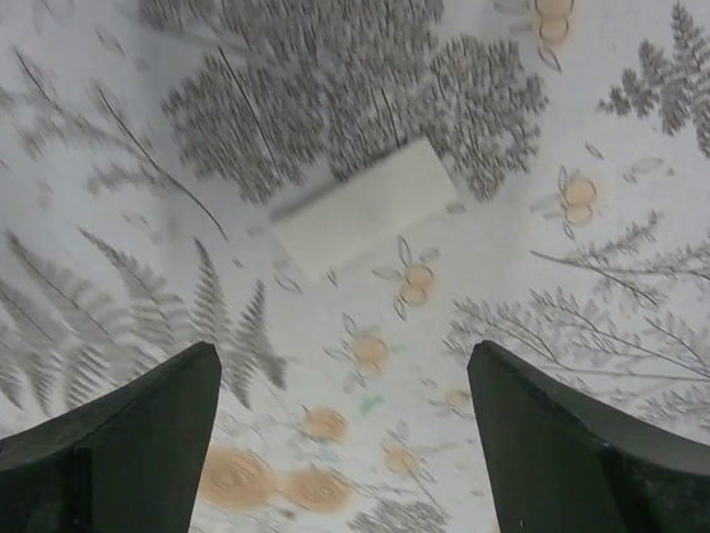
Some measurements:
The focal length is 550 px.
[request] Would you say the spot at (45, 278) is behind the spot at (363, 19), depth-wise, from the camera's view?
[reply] Yes.
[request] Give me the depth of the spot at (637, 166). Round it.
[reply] About 18 cm.
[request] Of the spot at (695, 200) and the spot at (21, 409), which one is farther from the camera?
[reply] The spot at (21, 409).
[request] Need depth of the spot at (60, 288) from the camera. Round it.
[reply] About 21 cm.
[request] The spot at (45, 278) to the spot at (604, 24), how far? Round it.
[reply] About 21 cm.
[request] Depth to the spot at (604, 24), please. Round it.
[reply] About 16 cm.
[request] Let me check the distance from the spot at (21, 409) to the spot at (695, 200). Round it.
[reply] About 28 cm.
